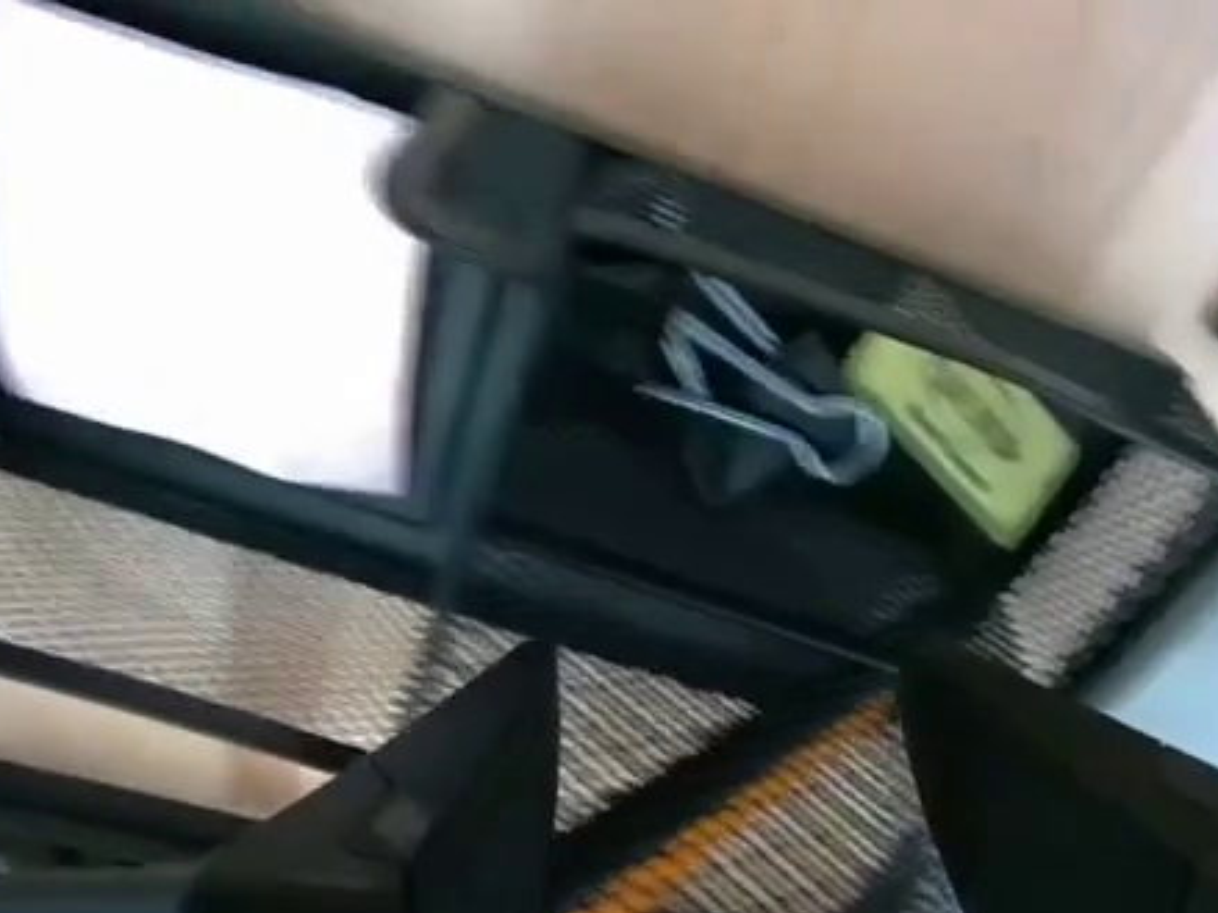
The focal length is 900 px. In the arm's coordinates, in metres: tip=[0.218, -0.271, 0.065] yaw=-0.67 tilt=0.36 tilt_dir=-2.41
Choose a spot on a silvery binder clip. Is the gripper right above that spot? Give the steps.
Silvery binder clip: pixel (750, 403)
Where the gripper would land: (721, 429)
Error right in the picture ≈ 0.004 m
Error up in the picture ≈ 0.005 m
Picture right, in the arm's axes = (cos(yaw), sin(yaw)) = (cos(-0.67), sin(-0.67)) = (0.784, -0.621)
Picture up, in the arm's axes = (-sin(yaw), cos(yaw)) = (0.621, 0.784)
Move = error right × picture right + error up × picture up = 0.004 × (0.784, -0.621) + 0.005 × (0.621, 0.784) = (0.006, 0.001) m
New position = tip + move = (0.218, -0.271) + (0.006, 0.001) = (0.224, -0.270) m
Length of the move = √(0.006² + 0.001²) = 0.006 m
Lined up (within 0.02 m)? 0.006 < 0.02, so yes
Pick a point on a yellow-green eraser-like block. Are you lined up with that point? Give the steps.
Yellow-green eraser-like block: pixel (964, 439)
Where the gripper would land: (721, 429)
Error right in the picture ≈ 0.038 m
Error up in the picture ≈ 0.004 m
Picture right, in the arm's axes = (cos(yaw), sin(yaw)) = (cos(-0.67), sin(-0.67)) = (0.784, -0.621)
Picture up, in the arm's axes = (-sin(yaw), cos(yaw)) = (0.621, 0.784)
Move = error right × picture right + error up × picture up = 0.038 × (0.784, -0.621) + 0.004 × (0.621, 0.784) = (0.032, -0.020) m
New position = tip + move = (0.218, -0.271) + (0.032, -0.020) = (0.250, -0.291) m
Length of the move = √(0.032² + (-0.020)²) = 0.038 m
Lined up (within 0.02 m)? 0.038 ≥ 0.02, so no
